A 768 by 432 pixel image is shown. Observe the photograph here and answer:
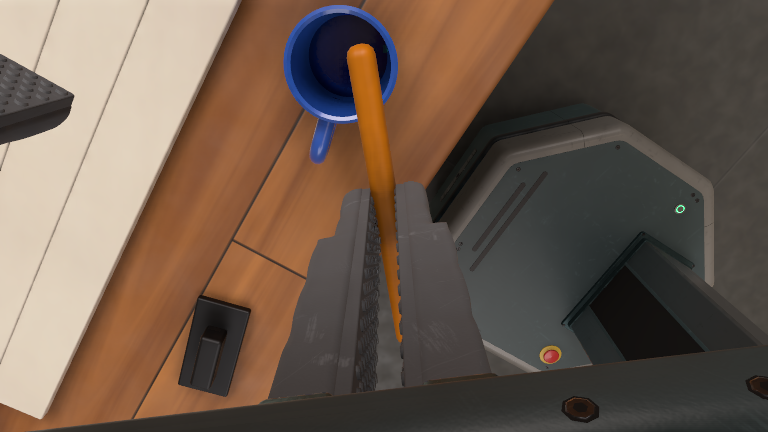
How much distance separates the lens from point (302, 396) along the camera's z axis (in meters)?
0.09

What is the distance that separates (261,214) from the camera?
0.41m

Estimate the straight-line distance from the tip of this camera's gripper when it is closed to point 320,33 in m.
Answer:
0.19

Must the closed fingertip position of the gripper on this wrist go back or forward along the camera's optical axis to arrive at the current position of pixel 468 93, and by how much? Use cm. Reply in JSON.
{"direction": "forward", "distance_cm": 16.2}

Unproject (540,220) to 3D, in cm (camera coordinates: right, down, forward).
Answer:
(30.8, 0.9, 101.8)

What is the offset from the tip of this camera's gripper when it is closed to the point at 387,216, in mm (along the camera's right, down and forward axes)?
(0, 1, -6)

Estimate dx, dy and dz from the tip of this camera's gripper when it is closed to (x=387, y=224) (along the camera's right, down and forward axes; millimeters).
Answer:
(0, 4, -4)

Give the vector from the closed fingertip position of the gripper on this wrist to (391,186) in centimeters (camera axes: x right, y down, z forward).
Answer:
(0.1, -1.0, -1.0)

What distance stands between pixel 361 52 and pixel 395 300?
10.2 cm

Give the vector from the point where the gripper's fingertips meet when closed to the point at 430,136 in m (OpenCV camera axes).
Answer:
(0.033, -0.058, 0.174)

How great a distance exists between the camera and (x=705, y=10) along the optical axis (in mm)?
1114

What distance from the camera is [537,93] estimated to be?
46.49 inches

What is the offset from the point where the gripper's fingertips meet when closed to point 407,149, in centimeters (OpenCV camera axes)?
(1.6, -4.9, 17.7)

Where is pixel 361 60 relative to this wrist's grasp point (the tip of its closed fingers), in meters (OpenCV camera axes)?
(-0.009, -0.052, -0.031)

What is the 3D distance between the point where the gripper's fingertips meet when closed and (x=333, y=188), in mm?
194

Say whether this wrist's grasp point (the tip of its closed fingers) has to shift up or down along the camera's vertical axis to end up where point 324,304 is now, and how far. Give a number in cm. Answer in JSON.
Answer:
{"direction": "down", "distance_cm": 2.2}

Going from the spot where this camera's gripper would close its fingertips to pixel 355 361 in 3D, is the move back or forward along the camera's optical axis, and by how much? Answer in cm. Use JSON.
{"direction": "back", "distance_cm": 10.4}

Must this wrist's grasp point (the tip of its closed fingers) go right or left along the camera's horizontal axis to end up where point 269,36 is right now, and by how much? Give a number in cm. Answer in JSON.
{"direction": "left", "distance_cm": 8.0}
